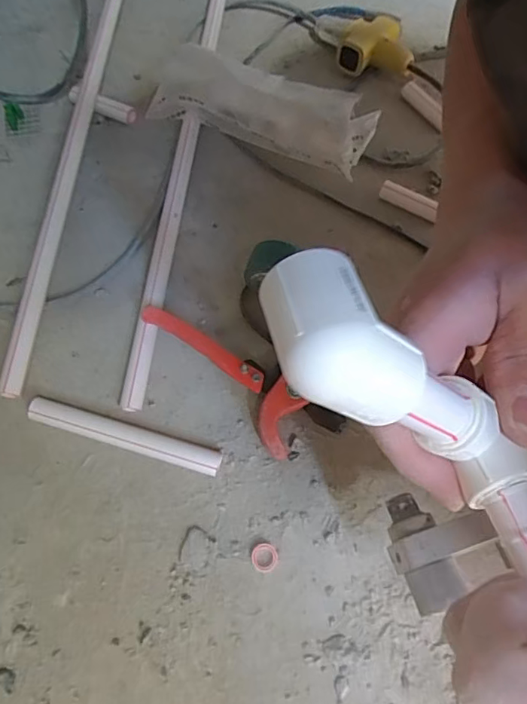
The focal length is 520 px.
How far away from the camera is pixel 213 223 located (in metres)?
0.56

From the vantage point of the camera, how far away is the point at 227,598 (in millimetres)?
413

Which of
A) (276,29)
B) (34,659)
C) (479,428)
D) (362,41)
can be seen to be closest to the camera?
(479,428)

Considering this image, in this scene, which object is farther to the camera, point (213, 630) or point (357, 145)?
point (357, 145)

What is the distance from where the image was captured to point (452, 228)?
0.23 m

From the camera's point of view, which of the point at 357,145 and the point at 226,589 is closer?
the point at 226,589

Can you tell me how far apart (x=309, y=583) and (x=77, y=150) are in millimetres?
525

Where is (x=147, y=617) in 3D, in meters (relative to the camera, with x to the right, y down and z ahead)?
(-0.089, 0.203, 0.406)

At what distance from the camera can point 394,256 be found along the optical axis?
0.53 m

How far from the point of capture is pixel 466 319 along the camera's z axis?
0.20 metres

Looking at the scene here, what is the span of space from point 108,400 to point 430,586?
1.001ft

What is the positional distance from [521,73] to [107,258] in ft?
1.43

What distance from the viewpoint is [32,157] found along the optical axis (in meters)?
0.60

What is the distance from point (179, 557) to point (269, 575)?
0.07m

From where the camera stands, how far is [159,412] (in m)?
0.47

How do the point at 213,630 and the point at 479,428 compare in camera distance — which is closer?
the point at 479,428

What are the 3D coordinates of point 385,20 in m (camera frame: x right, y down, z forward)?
(0.157, -0.424, 0.654)

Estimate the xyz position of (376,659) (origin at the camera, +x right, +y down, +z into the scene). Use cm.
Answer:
(8.6, 23.3, 40.3)

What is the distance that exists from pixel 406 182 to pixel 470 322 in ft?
1.38

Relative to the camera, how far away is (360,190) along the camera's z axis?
1.899ft

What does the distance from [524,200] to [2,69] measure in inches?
27.69

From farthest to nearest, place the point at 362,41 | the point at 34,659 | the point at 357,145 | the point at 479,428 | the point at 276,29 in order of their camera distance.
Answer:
1. the point at 276,29
2. the point at 362,41
3. the point at 357,145
4. the point at 34,659
5. the point at 479,428

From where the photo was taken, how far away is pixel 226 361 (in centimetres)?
47.1
